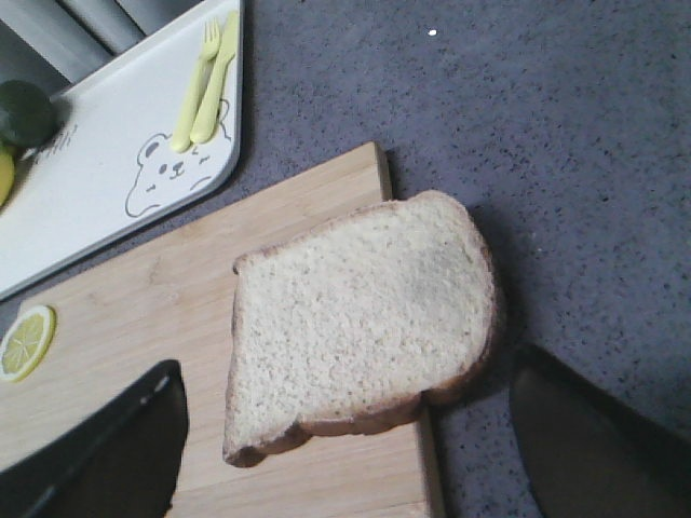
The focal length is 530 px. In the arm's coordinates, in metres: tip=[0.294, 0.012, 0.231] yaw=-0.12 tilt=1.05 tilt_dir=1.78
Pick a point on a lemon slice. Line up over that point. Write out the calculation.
Lemon slice: pixel (27, 339)
Spot straight below the gripper: (517, 488)
Gap right in the picture ~ -0.326 m
Gap up in the picture ~ 0.131 m
Picture right, in the arm's axes = (cos(yaw), sin(yaw)) = (cos(-0.12), sin(-0.12)) = (0.993, -0.120)
Picture up, in the arm's axes = (-sin(yaw), cos(yaw)) = (0.120, 0.993)
Move = gap right * picture right + gap up * picture up = -0.326 * (0.993, -0.120) + 0.131 * (0.120, 0.993) = (-0.308, 0.169) m
Target = tip + move = (0.294, 0.012) + (-0.308, 0.169) = (-0.014, 0.181) m
Distance to move = sqrt((-0.308)**2 + 0.169**2) = 0.351 m
Lined up before the move (within 0.02 m)? 0.351 >= 0.02, so no
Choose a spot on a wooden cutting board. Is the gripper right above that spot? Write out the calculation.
Wooden cutting board: pixel (157, 302)
Spot straight below the gripper: (517, 488)
Gap right in the picture ~ -0.203 m
Gap up in the picture ~ 0.129 m
Picture right, in the arm's axes = (cos(yaw), sin(yaw)) = (cos(-0.12), sin(-0.12)) = (0.993, -0.120)
Picture up, in the arm's axes = (-sin(yaw), cos(yaw)) = (0.120, 0.993)
Move = gap right * picture right + gap up * picture up = -0.203 * (0.993, -0.120) + 0.129 * (0.120, 0.993) = (-0.186, 0.152) m
Target = tip + move = (0.294, 0.012) + (-0.186, 0.152) = (0.108, 0.164) m
Distance to move = sqrt((-0.186)**2 + 0.152**2) = 0.240 m
Lined up (within 0.02 m)? 0.240 >= 0.02, so no
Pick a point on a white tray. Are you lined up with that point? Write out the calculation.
White tray: pixel (109, 175)
Spot straight below the gripper: (517, 488)
Gap right in the picture ~ -0.314 m
Gap up in the picture ~ 0.299 m
Picture right, in the arm's axes = (cos(yaw), sin(yaw)) = (cos(-0.12), sin(-0.12)) = (0.993, -0.120)
Picture up, in the arm's axes = (-sin(yaw), cos(yaw)) = (0.120, 0.993)
Move = gap right * picture right + gap up * picture up = -0.314 * (0.993, -0.120) + 0.299 * (0.120, 0.993) = (-0.276, 0.335) m
Target = tip + move = (0.294, 0.012) + (-0.276, 0.335) = (0.018, 0.347) m
Distance to move = sqrt((-0.276)**2 + 0.335**2) = 0.434 m
Lined up (within 0.02 m)? 0.434 >= 0.02, so no
